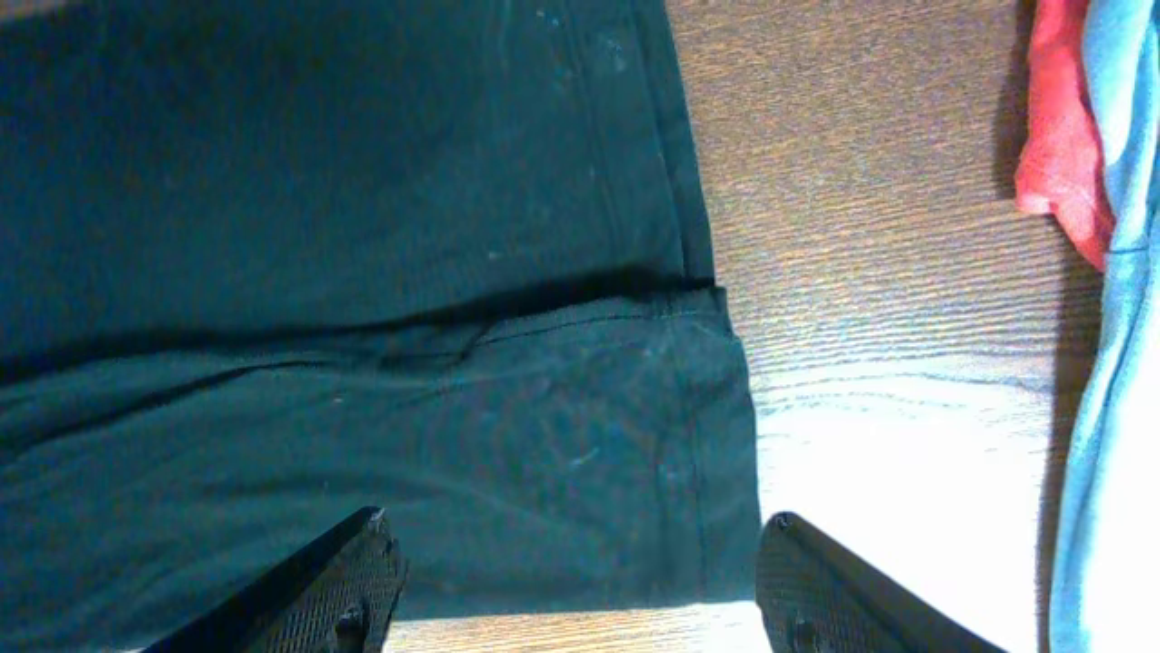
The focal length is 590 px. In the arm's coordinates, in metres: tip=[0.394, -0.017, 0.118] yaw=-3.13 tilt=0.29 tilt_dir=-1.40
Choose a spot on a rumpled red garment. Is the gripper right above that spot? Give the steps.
Rumpled red garment: pixel (1063, 109)
Going straight down, the gripper lands at: (592, 372)
Gap right in the picture ≈ 0.148 m
Gap up in the picture ≈ 0.090 m
Picture right, in the arm's axes = (cos(yaw), sin(yaw)) = (cos(-3.13), sin(-3.13)) = (-1.000, -0.012)
Picture up, in the arm's axes = (-sin(yaw), cos(yaw)) = (0.012, -1.000)
Move = gap right × picture right + gap up × picture up = 0.148 × (-1.000, -0.012) + 0.090 × (0.012, -1.000) = (-0.147, -0.092) m
New position = tip + move = (0.394, -0.017) + (-0.147, -0.092) = (0.247, -0.109) m
Distance to move = √((-0.147)² + (-0.092)²) = 0.173 m
Lined up (within 0.02 m)? 0.173 ≥ 0.02, so no
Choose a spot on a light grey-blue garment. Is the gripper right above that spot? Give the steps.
Light grey-blue garment: pixel (1115, 399)
Going straight down, the gripper lands at: (592, 372)
Gap right in the picture ≈ 0.176 m
Gap up in the picture ≈ -0.003 m
Picture right, in the arm's axes = (cos(yaw), sin(yaw)) = (cos(-3.13), sin(-3.13)) = (-1.000, -0.012)
Picture up, in the arm's axes = (-sin(yaw), cos(yaw)) = (0.012, -1.000)
Move = gap right × picture right + gap up × picture up = 0.176 × (-1.000, -0.012) + (-0.003) × (0.012, -1.000) = (-0.176, 0.001) m
New position = tip + move = (0.394, -0.017) + (-0.176, 0.001) = (0.218, -0.016) m
Distance to move = √((-0.176)² + 0.001²) = 0.176 m
Lined up (within 0.02 m)? 0.176 ≥ 0.02, so no
